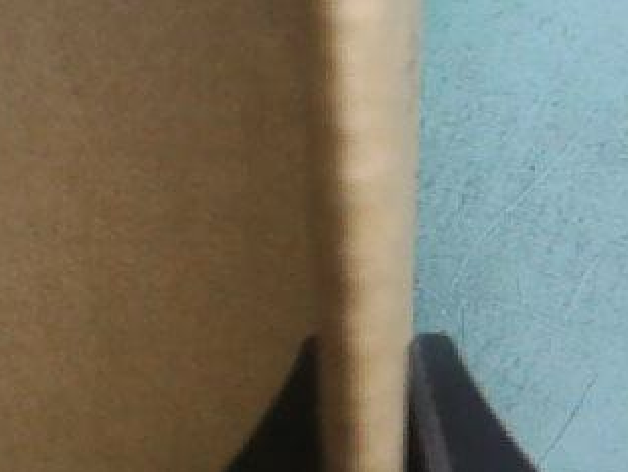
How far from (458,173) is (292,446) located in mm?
362

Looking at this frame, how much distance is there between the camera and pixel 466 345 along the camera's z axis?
1.398ft

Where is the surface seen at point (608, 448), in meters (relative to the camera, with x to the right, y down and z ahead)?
(0.120, 0.086, 0.412)

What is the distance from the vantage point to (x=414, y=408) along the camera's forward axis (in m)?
0.10

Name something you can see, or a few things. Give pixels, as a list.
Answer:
- board [371,375]

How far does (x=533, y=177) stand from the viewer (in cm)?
44.4

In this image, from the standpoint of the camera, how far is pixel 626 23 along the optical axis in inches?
18.14

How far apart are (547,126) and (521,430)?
0.14 m

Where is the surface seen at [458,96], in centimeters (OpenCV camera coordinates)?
(6.7, -6.5, 45.6)

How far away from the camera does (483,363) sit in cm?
42.4

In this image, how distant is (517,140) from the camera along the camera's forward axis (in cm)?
44.9

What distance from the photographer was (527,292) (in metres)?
0.43

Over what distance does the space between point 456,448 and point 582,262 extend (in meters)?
0.35

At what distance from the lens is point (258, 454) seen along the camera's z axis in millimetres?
92
